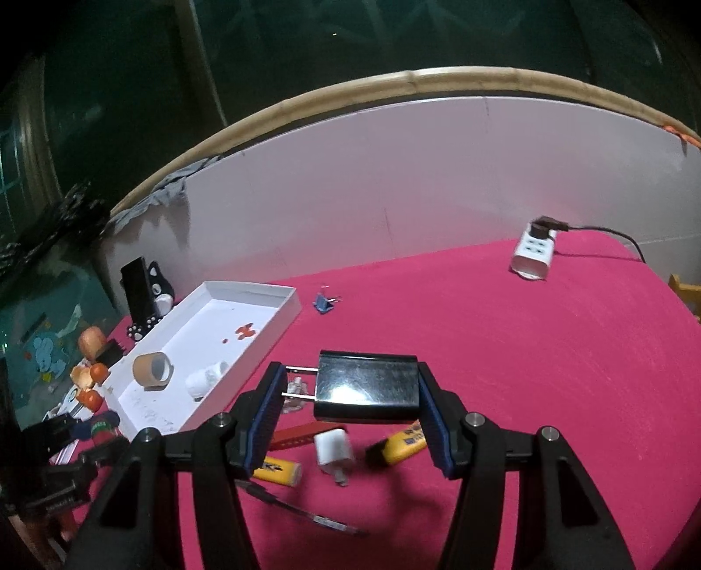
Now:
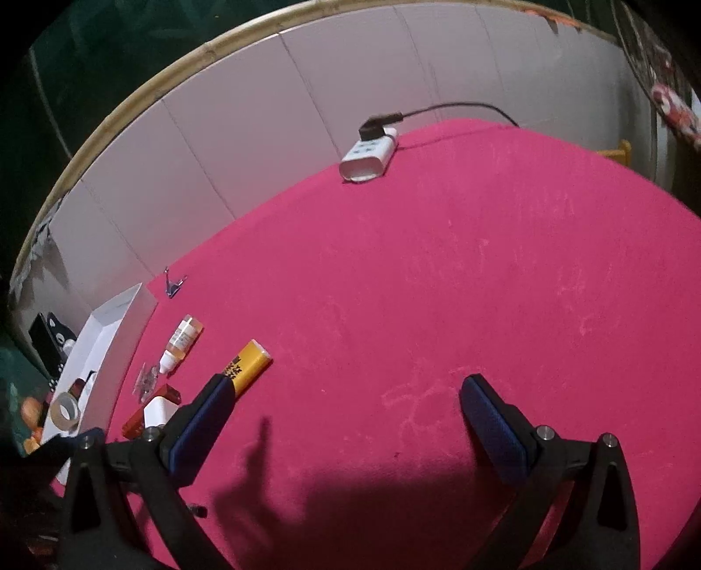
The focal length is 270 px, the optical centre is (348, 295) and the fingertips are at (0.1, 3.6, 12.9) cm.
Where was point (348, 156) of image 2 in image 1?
[522, 250]
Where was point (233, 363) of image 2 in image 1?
[413, 430]
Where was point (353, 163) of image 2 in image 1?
[526, 260]
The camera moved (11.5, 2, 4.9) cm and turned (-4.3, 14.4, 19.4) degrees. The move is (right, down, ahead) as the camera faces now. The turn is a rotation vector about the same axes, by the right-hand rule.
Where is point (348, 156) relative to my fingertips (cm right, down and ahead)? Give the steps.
Match in image 1: (522, 250)
Lens distortion: too large to triangulate
Depth by eye ≈ 29.9 cm
Right of the camera ≈ 0.1 cm
Down from the camera ≈ -17.0 cm
Offset = (right, down, depth) - fingertips = (0.1, -17.0, 29.9) - (0.1, 3.6, 12.9) = (0.0, -20.6, 17.0) cm
Is that point where the fingertips would close? no
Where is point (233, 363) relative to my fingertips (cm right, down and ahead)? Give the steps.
Match in image 1: (413, 430)
Lens distortion: too large to triangulate
Depth by eye ≈ 16.4 cm
Right of the camera ≈ -7.6 cm
Down from the camera ≈ 4.5 cm
Offset = (right, down, depth) - fingertips = (-7.6, 4.5, 16.4) - (0.1, 3.6, 12.9) = (-7.7, 0.9, 3.5) cm
Is that point where the fingertips would close? no
